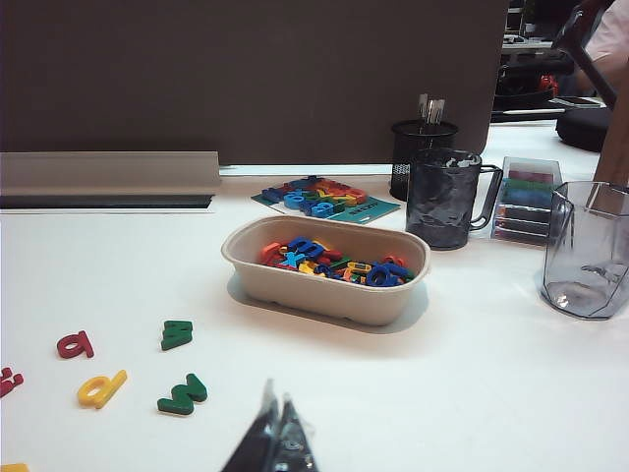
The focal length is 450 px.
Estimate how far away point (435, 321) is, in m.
0.387
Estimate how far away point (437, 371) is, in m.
0.332
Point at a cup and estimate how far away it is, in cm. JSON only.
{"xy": [444, 174], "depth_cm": 46.1}
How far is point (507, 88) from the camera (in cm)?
107.3
